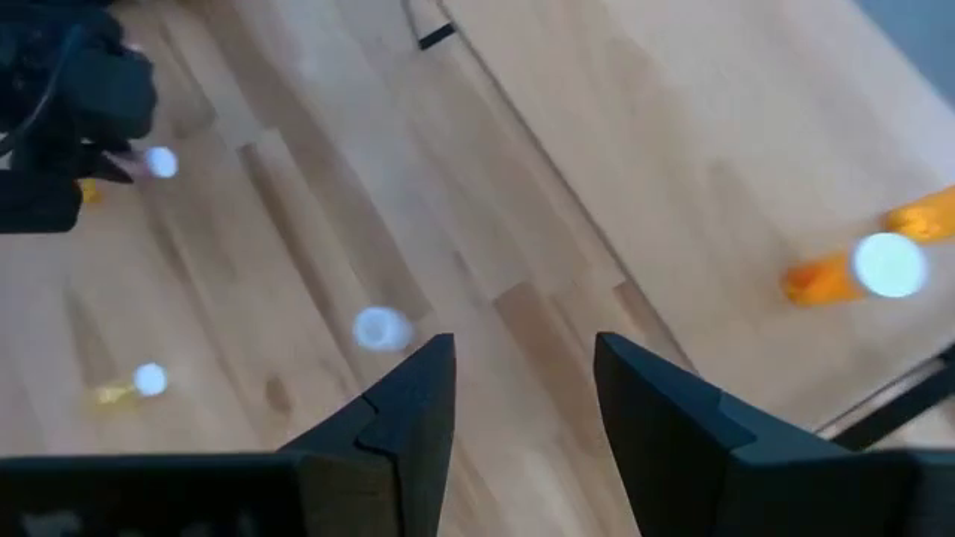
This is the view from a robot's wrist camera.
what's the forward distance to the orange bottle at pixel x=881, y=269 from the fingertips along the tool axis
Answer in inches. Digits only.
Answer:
3.3
